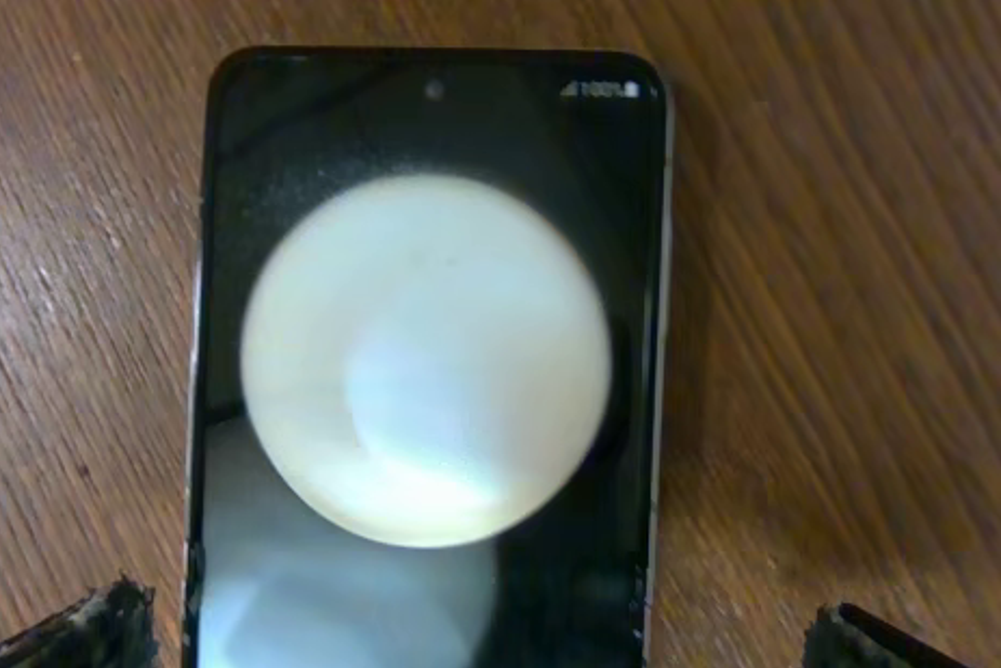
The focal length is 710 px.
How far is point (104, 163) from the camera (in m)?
0.122
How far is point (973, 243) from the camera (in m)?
0.115
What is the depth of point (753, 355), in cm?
11.6
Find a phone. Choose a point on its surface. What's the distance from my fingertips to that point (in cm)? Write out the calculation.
Where the fingertips would meet: at (485, 636), depth ≈ 9.5 cm
Phone: at (431, 310), depth ≈ 11.2 cm
Forward = object depth − fingertip depth = 11.2 − 9.5 = 1.7 cm
Right of the fingertips ≈ -0.9 cm
Down from the fingertips ≈ -4.6 cm
Distance = √(forward² + right² + down²) = √(1.7² + (-0.9)² + (-4.6)²) = 5.0 cm
